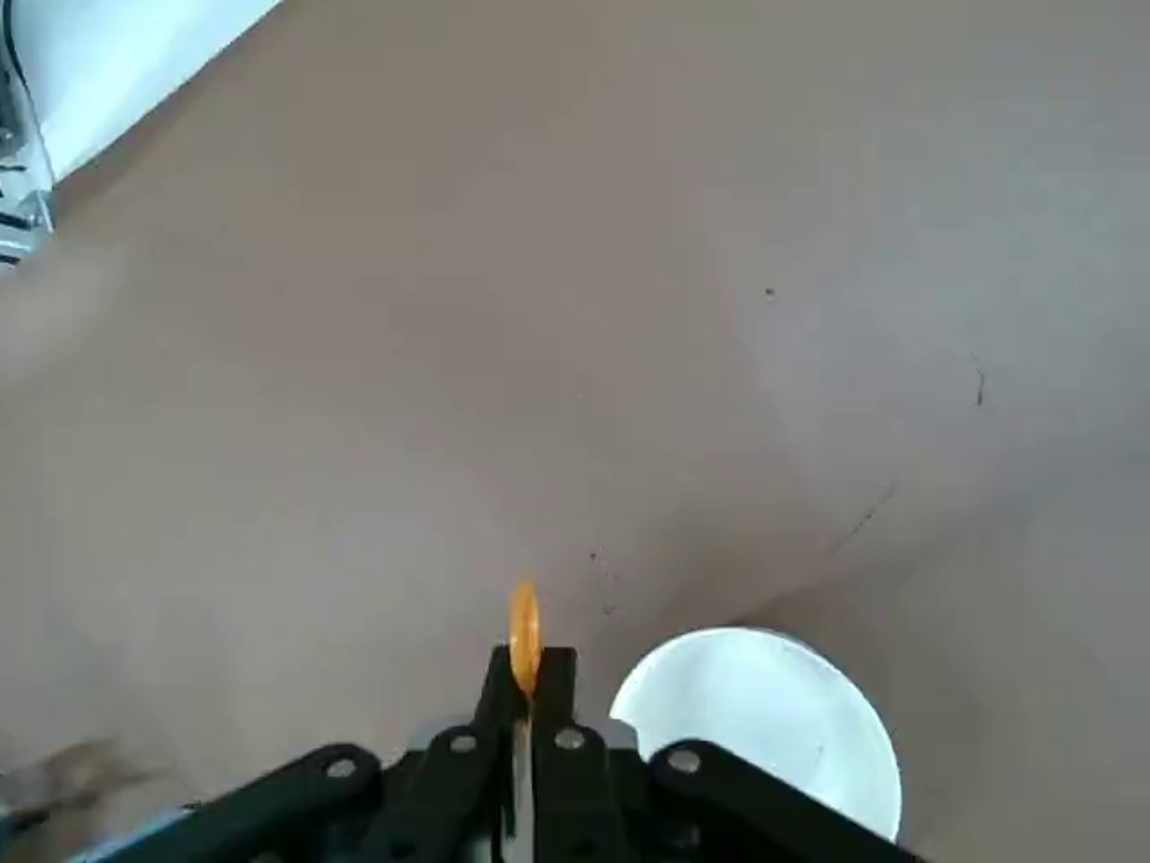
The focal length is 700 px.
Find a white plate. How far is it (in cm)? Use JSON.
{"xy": [757, 693], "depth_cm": 31.6}
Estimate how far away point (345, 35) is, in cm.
41.3
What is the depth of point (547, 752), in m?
0.106
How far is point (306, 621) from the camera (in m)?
0.422
